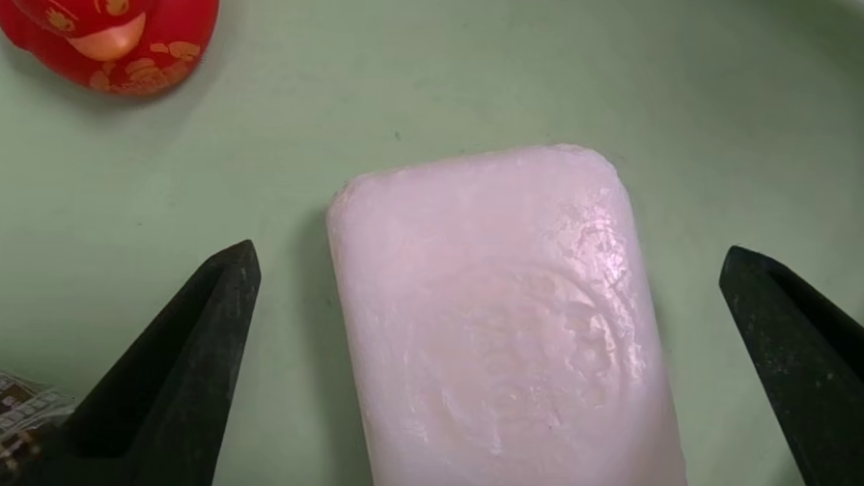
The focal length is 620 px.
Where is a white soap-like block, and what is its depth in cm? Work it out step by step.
Location: (511, 378)
Edge pixels: (361, 406), (661, 351)
Span in pixels = √((661 − 361)² + (406 − 351)²) = 305 px
Actual span ≈ 5.7 cm
Depth = focal length × actual span ÷ span in pixels = 620 × 5.7 ÷ 305 = 11.6 cm
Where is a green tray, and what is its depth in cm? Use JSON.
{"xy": [35, 199], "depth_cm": 13.9}
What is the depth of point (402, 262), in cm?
11.4
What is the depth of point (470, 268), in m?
0.115
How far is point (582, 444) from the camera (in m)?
0.113
